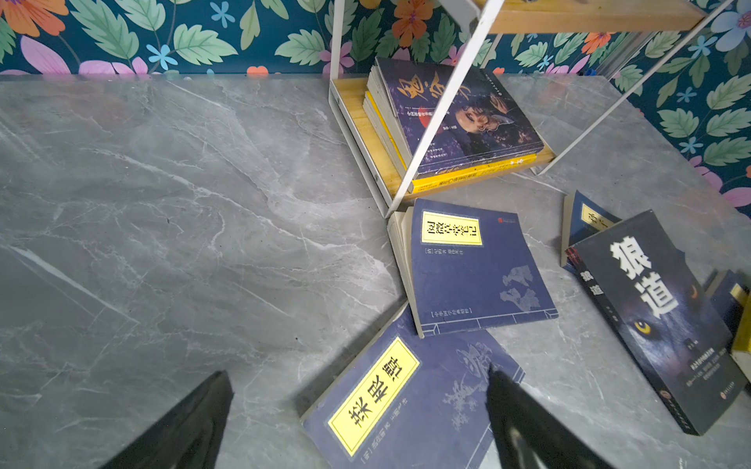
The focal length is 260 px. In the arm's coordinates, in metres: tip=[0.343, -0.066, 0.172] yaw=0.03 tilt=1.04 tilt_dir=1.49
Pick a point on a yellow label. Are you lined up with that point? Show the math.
Yellow label: pixel (356, 417)
Spot straight below the gripper: (327, 403)
Error right in the picture ≈ 0.025 m
Error up in the picture ≈ -0.009 m
Picture right, in the arm's axes = (cos(yaw), sin(yaw)) = (cos(0.03), sin(0.03)) = (1.000, 0.030)
Picture up, in the arm's axes = (-sin(yaw), cos(yaw)) = (-0.030, 1.000)
Move = error right × picture right + error up × picture up = 0.025 × (1.000, 0.030) + (-0.009) × (-0.030, 1.000) = (0.025, -0.008) m
New position = tip + move = (0.343, -0.066) + (0.025, -0.008) = (0.368, -0.074) m
Distance to move = √(0.025² + (-0.008)²) = 0.026 m
Lined up (within 0.02 m)? 0.026 ≥ 0.02, so no
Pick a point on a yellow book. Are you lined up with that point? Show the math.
Yellow book: pixel (423, 184)
Spot straight below the gripper: (327, 403)
Error right in the picture ≈ 0.095 m
Error up in the picture ≈ 0.199 m
Picture right, in the arm's axes = (cos(yaw), sin(yaw)) = (cos(0.03), sin(0.03)) = (1.000, 0.030)
Picture up, in the arm's axes = (-sin(yaw), cos(yaw)) = (-0.030, 1.000)
Move = error right × picture right + error up × picture up = 0.095 × (1.000, 0.030) + 0.199 × (-0.030, 1.000) = (0.089, 0.202) m
New position = tip + move = (0.343, -0.066) + (0.089, 0.202) = (0.432, 0.136) m
Distance to move = √(0.089² + 0.202²) = 0.221 m
Lined up (within 0.02 m)? 0.221 ≥ 0.02, so no
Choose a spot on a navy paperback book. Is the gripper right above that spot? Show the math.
Navy paperback book: pixel (475, 274)
Spot straight below the gripper: (327, 403)
Error right in the picture ≈ 0.158 m
Error up in the picture ≈ 0.114 m
Picture right, in the arm's axes = (cos(yaw), sin(yaw)) = (cos(0.03), sin(0.03)) = (1.000, 0.030)
Picture up, in the arm's axes = (-sin(yaw), cos(yaw)) = (-0.030, 1.000)
Move = error right × picture right + error up × picture up = 0.158 × (1.000, 0.030) + 0.114 × (-0.030, 1.000) = (0.155, 0.119) m
New position = tip + move = (0.343, -0.066) + (0.155, 0.119) = (0.498, 0.053) m
Distance to move = √(0.155² + 0.119²) = 0.195 m
Lined up (within 0.02 m)? 0.195 ≥ 0.02, so no
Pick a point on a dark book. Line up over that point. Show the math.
Dark book: pixel (645, 290)
Spot straight below the gripper: (327, 403)
Error right in the picture ≈ 0.388 m
Error up in the picture ≈ 0.111 m
Picture right, in the arm's axes = (cos(yaw), sin(yaw)) = (cos(0.03), sin(0.03)) = (1.000, 0.030)
Picture up, in the arm's axes = (-sin(yaw), cos(yaw)) = (-0.030, 1.000)
Move = error right × picture right + error up × picture up = 0.388 × (1.000, 0.030) + 0.111 × (-0.030, 1.000) = (0.385, 0.123) m
New position = tip + move = (0.343, -0.066) + (0.385, 0.123) = (0.728, 0.057) m
Distance to move = √(0.385² + 0.123²) = 0.404 m
Lined up already (within 0.02 m)? 0.404 ≥ 0.02, so no
